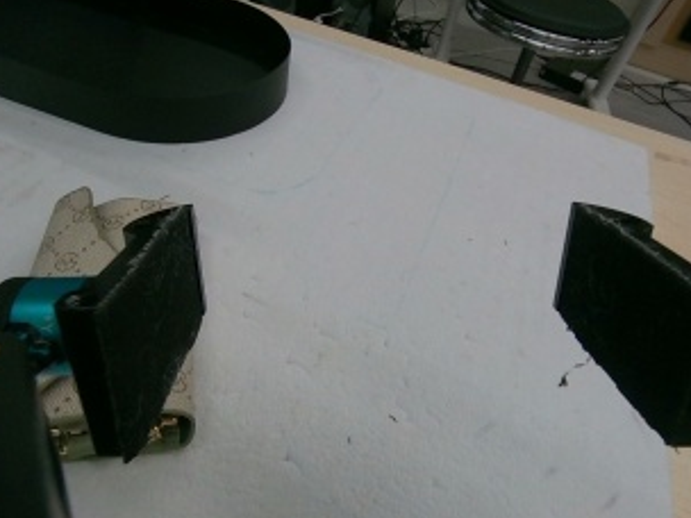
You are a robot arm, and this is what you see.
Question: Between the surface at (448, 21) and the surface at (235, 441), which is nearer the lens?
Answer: Pretty sure it's the surface at (235, 441).

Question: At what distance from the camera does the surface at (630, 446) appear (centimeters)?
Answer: That's 19.6cm.

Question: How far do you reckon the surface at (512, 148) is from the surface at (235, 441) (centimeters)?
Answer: About 26.3cm.

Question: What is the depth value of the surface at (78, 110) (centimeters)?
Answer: 27.9cm or so.

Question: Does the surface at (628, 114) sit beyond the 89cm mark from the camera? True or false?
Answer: true

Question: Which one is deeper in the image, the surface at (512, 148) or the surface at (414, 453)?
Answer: The surface at (512, 148), it's more distant.

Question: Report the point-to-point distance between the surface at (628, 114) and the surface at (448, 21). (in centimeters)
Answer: 77.6cm

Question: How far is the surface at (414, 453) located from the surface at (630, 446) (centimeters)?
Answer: About 8.9cm, straight-line.

